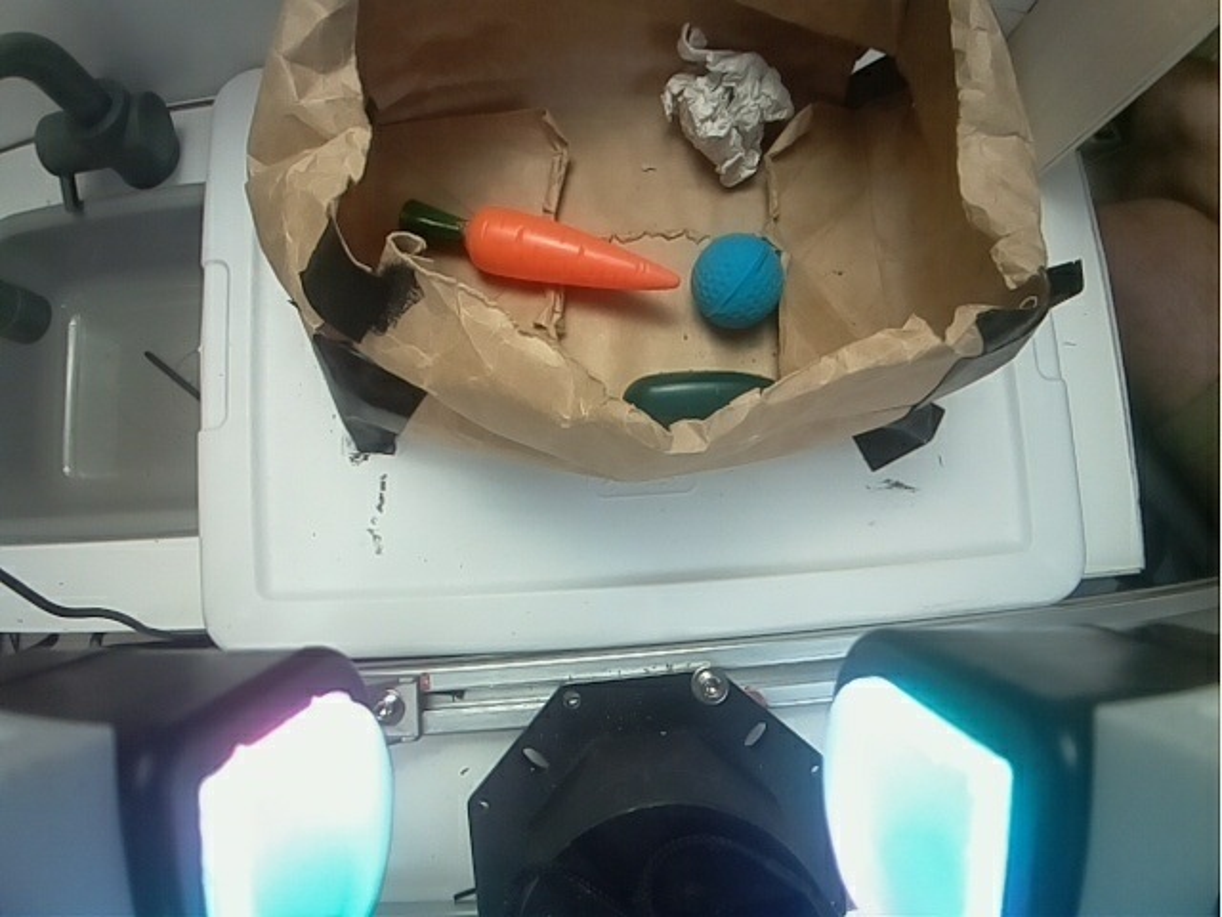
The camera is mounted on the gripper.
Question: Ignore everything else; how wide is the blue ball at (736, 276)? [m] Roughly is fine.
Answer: Around 0.04 meters, I'd say.

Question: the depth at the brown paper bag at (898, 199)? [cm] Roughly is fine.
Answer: Looks like 27 centimeters.

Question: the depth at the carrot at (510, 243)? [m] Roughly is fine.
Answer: The depth is 0.27 meters.

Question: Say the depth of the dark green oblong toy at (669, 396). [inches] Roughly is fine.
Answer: The camera is 10 inches from the dark green oblong toy at (669, 396).

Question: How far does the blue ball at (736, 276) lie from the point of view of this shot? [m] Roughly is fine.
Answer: Roughly 0.26 meters from the viewpoint.

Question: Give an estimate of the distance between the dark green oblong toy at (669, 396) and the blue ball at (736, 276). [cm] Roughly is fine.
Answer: approx 6 centimeters

